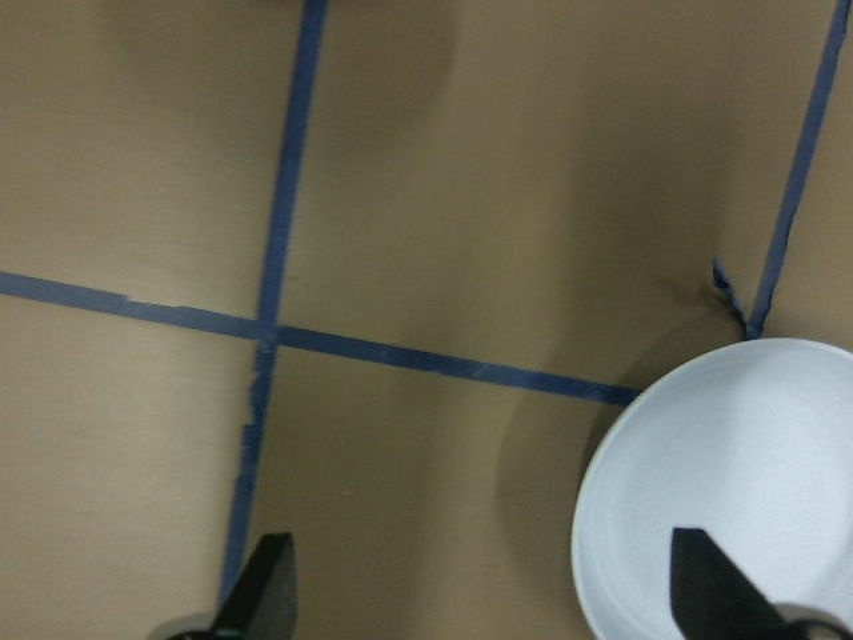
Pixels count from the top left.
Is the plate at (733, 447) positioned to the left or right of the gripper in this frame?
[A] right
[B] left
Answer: [A]
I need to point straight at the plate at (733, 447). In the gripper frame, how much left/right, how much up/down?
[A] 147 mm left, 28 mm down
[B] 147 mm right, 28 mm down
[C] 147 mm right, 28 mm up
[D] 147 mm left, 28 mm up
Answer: [B]
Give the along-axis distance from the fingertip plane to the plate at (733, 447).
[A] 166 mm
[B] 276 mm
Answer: [A]
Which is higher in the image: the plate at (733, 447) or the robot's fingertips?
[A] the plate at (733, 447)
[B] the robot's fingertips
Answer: [A]
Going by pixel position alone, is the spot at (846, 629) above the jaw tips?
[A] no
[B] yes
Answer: [A]
